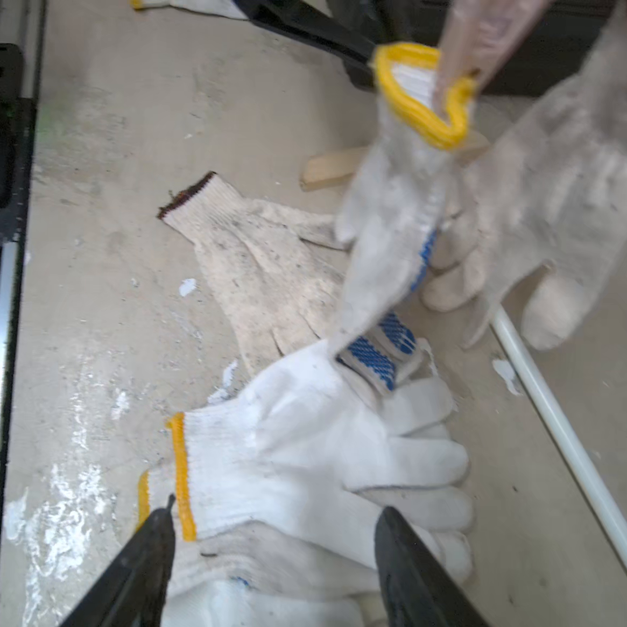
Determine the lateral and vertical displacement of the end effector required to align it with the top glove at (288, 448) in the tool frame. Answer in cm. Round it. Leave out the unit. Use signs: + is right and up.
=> 1, -9
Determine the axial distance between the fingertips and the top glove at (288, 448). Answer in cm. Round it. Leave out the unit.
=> 11
